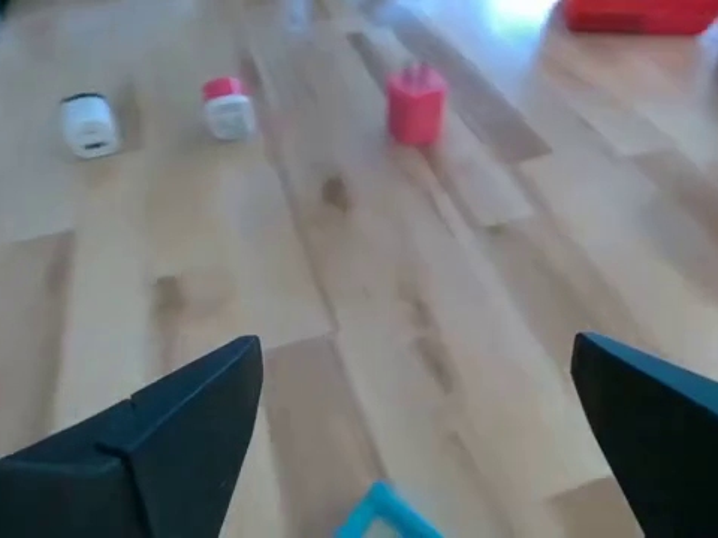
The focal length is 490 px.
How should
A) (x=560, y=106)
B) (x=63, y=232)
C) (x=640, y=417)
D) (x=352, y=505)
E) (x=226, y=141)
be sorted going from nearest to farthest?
1. (x=640, y=417)
2. (x=352, y=505)
3. (x=63, y=232)
4. (x=226, y=141)
5. (x=560, y=106)

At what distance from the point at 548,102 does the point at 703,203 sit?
0.141 m

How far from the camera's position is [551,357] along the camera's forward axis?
0.227 metres

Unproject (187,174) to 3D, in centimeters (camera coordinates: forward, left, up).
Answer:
(33.0, 11.4, 6.4)

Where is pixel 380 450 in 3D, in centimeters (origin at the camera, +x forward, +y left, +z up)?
(20.2, -0.9, -7.6)

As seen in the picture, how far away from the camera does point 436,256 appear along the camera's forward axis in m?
0.273

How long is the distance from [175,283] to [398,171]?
0.157 meters

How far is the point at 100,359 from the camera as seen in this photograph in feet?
0.776

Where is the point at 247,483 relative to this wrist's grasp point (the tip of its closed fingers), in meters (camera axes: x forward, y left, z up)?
(0.087, 0.060, -0.067)

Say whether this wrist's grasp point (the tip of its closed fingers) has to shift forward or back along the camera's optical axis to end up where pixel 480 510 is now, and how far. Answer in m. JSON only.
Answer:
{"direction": "forward", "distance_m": 0.076}

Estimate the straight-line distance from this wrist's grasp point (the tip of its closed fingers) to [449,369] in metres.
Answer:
0.124

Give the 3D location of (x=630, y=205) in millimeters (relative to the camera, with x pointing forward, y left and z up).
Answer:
(295, -171, 40)

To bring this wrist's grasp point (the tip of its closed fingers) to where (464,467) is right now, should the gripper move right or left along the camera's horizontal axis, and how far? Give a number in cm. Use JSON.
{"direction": "right", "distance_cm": 2.7}

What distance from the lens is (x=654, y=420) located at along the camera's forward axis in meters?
0.078

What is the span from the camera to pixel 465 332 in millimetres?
238

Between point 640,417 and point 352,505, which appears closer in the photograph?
point 640,417

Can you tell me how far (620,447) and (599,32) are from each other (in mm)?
494

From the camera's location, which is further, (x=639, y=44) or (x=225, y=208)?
(x=639, y=44)

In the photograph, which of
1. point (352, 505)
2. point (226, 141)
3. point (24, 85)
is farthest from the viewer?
point (24, 85)

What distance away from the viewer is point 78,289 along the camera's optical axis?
0.873 ft

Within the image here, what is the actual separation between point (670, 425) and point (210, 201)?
0.286m

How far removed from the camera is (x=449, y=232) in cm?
28.5

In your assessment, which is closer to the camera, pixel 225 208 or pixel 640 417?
pixel 640 417

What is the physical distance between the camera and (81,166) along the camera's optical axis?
33.9 cm

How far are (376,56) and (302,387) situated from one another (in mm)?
330

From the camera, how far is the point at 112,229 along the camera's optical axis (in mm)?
297

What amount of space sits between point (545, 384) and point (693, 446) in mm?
155
